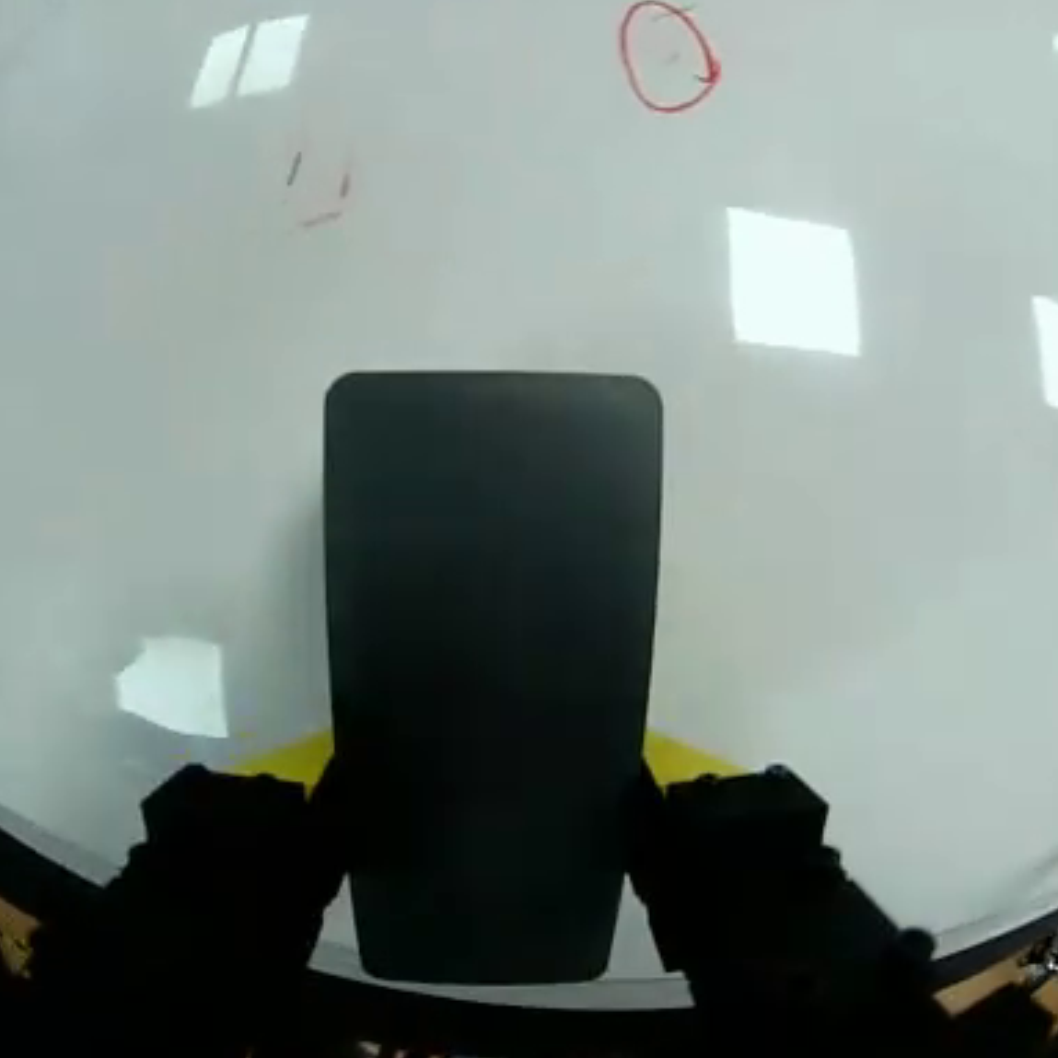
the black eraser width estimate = 4.8 centimetres.
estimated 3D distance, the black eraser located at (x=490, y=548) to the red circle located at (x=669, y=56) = 15.9 centimetres.
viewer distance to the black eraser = 8.0 centimetres.
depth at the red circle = 12.6 centimetres.
